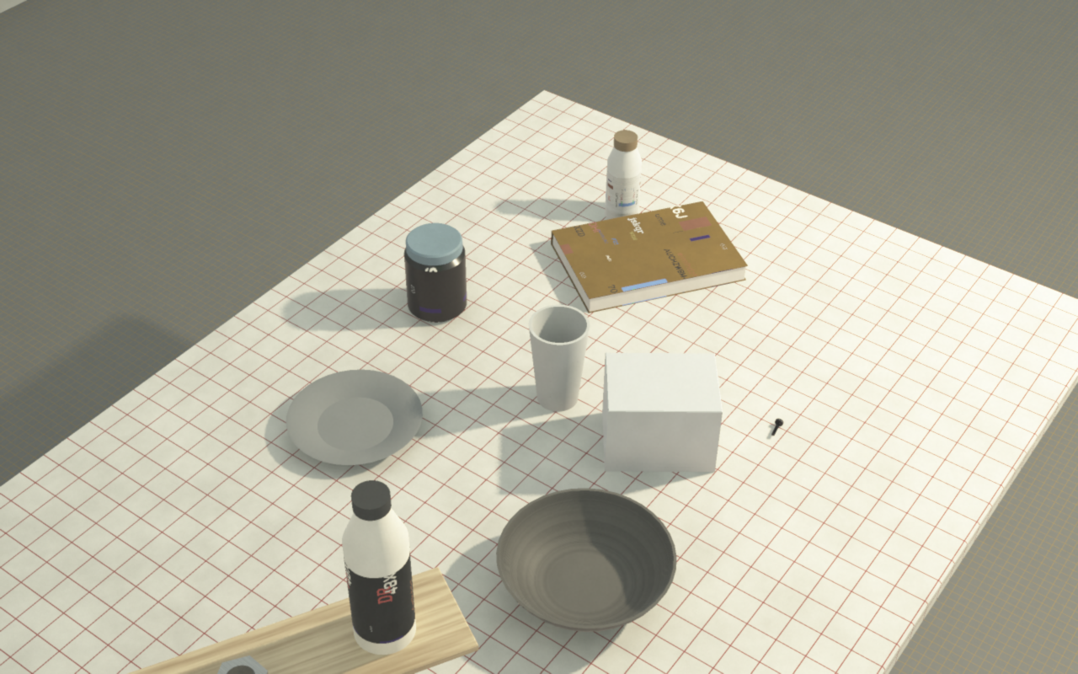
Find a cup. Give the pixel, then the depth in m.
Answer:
(558, 355), 1.519 m

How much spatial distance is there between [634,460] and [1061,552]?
1096 millimetres

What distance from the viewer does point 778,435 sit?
1.560 metres

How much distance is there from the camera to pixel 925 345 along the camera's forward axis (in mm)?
1673

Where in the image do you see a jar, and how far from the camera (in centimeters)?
(435, 272), 164.0 centimeters

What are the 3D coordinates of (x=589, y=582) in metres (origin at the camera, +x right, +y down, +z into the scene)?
(0.050, 0.241, 1.402)

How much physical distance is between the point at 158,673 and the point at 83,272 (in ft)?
5.877

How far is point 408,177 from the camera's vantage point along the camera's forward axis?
305.5cm

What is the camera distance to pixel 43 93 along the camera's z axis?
3298 millimetres

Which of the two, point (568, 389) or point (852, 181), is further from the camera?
point (852, 181)

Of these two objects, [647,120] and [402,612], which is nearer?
[402,612]

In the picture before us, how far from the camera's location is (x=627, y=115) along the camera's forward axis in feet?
10.644

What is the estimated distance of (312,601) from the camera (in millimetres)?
1387

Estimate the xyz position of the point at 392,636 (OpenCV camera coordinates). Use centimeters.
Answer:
(-11.9, 24.4, 116.2)

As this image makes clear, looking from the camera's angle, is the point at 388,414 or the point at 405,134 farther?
the point at 405,134

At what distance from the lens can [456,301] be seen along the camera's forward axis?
1.682m

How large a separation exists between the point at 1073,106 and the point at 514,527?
7.765 ft

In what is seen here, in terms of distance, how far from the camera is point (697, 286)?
1744 millimetres
